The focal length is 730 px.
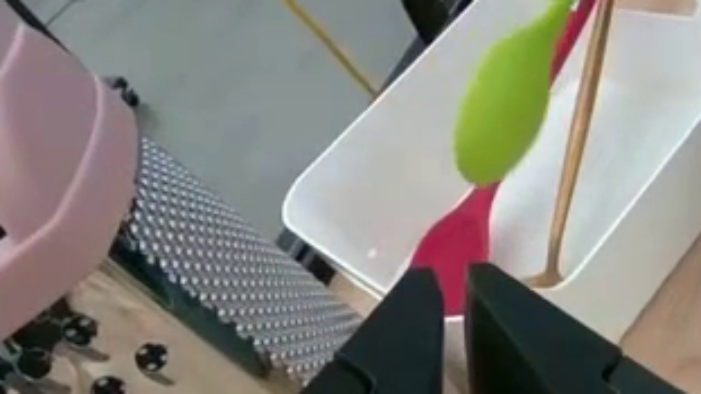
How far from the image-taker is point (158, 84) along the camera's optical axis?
3.099 metres

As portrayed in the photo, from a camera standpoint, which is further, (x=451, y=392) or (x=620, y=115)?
(x=620, y=115)

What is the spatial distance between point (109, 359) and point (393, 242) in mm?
214

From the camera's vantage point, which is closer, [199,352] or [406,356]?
[406,356]

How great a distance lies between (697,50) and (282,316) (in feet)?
0.767

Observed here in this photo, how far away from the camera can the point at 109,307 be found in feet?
0.544

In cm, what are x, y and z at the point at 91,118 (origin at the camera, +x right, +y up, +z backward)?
(-6.2, 1.9, -17.7)

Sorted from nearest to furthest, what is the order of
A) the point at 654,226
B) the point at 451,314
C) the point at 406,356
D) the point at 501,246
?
the point at 406,356
the point at 654,226
the point at 451,314
the point at 501,246

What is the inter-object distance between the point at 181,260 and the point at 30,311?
3.9 centimetres

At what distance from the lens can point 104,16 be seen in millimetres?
4221

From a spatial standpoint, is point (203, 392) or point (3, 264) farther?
point (203, 392)

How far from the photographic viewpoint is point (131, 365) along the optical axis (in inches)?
6.80

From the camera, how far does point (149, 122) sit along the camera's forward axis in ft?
9.490

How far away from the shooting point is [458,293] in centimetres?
32.3

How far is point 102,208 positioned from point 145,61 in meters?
3.408

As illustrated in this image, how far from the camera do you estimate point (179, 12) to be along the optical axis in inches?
143.12

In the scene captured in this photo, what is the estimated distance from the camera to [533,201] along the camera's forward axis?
367mm

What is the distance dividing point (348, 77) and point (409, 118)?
6.543 feet

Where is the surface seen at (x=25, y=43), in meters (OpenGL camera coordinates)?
(-0.075, 0.035, -0.169)

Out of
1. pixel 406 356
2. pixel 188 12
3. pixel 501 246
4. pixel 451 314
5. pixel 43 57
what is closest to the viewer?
pixel 406 356

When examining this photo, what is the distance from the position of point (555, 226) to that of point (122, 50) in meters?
3.628

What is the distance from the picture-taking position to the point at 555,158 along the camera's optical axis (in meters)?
0.376

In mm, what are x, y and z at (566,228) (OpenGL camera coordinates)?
(103, -15, -344)
